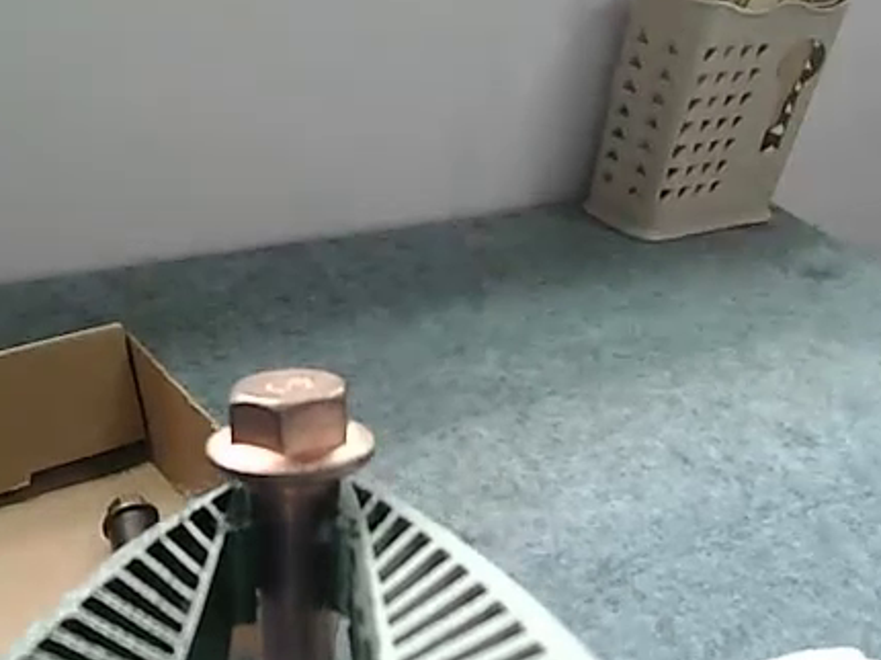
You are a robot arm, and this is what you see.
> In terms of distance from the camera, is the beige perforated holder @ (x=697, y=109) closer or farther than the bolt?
farther
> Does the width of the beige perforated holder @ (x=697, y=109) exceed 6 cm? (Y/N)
Y
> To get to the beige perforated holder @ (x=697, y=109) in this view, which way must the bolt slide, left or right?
right
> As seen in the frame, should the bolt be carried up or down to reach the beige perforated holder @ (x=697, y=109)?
up
